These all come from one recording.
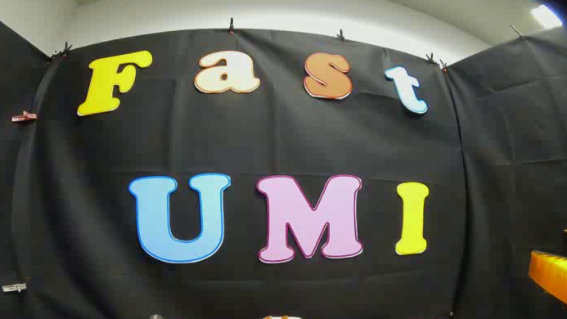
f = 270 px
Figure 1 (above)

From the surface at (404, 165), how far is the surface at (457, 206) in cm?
33.4 cm
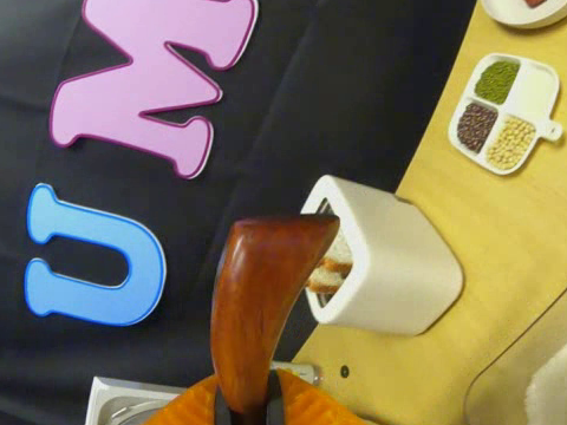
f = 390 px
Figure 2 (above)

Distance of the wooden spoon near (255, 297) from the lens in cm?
9.8 cm
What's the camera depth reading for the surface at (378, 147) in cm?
68.0 cm
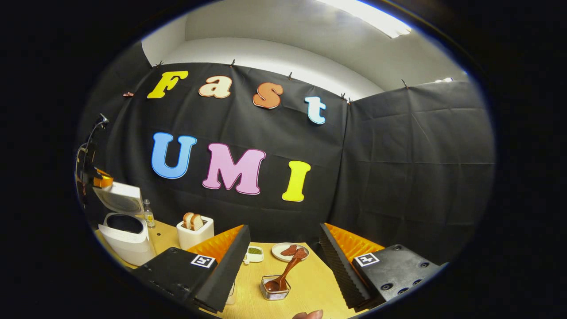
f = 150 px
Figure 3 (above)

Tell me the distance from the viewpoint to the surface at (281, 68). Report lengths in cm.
99.4 cm
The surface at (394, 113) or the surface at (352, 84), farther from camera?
the surface at (352, 84)
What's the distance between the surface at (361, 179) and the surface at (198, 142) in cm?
110.6 cm
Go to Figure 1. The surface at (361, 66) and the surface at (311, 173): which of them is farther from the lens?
the surface at (361, 66)
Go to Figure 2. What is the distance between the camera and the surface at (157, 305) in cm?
74.3 cm
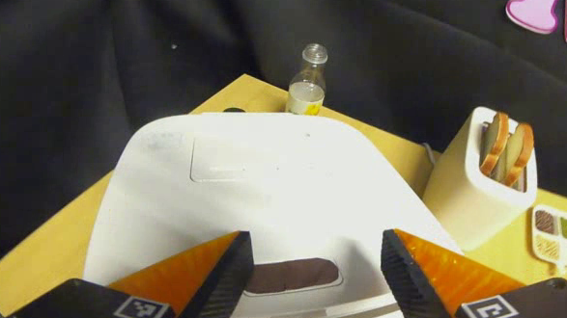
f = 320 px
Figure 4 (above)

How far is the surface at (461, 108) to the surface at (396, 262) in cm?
57.6 cm
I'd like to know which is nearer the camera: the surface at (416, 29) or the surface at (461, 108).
the surface at (416, 29)
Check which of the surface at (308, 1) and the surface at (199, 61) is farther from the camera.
the surface at (199, 61)
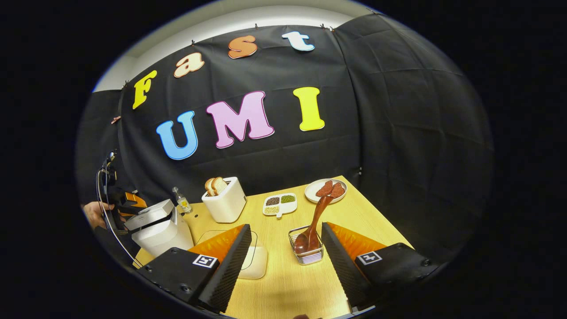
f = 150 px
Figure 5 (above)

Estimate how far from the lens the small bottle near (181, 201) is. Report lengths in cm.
62.1 cm
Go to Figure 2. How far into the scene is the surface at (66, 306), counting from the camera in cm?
68.0 cm
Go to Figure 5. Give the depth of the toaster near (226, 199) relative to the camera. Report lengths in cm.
52.7 cm
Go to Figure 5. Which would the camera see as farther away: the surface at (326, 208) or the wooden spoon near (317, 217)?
the surface at (326, 208)
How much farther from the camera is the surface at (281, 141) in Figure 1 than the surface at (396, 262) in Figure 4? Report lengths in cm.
74.3 cm
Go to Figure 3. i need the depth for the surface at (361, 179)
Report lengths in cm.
88.2 cm
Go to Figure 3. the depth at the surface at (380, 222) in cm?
65.1 cm
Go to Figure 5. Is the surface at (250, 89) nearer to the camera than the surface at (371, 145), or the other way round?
the surface at (250, 89)
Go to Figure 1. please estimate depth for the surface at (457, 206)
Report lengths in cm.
92.9 cm
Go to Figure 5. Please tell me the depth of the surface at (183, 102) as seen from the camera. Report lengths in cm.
64.8 cm
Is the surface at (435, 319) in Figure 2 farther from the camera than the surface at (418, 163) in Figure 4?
no
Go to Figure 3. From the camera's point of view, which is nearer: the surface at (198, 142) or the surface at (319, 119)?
the surface at (198, 142)
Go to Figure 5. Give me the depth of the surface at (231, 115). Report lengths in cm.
72.6 cm
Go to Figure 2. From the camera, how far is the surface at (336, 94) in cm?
62.3 cm
